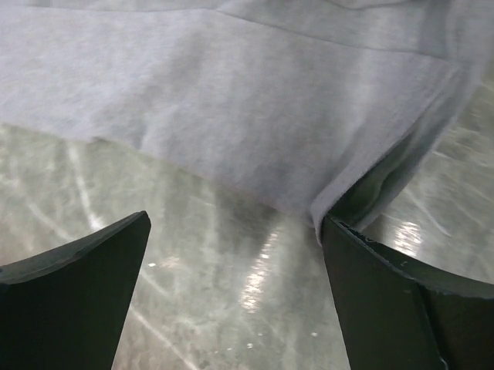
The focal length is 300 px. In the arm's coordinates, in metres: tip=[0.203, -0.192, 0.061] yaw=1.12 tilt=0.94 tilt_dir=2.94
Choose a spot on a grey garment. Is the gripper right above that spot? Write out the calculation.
Grey garment: at (287, 102)
Where the gripper would land: (262, 215)
Error right in the image ≈ 0.016 m
Error up in the image ≈ 0.072 m
Image right, in the arm's axes = (cos(yaw), sin(yaw)) = (cos(1.12), sin(1.12)) = (0.436, 0.900)
Image up, in the arm's axes = (-sin(yaw), cos(yaw)) = (-0.900, 0.436)
Move = error right × image right + error up × image up = 0.016 × (0.436, 0.900) + 0.072 × (-0.900, 0.436) = (-0.058, 0.046) m
New position = tip + move = (0.203, -0.192) + (-0.058, 0.046) = (0.145, -0.146) m
Distance to move = √((-0.058)² + 0.046²) = 0.074 m
Lined up (within 0.02 m)? 0.074 ≥ 0.02, so no
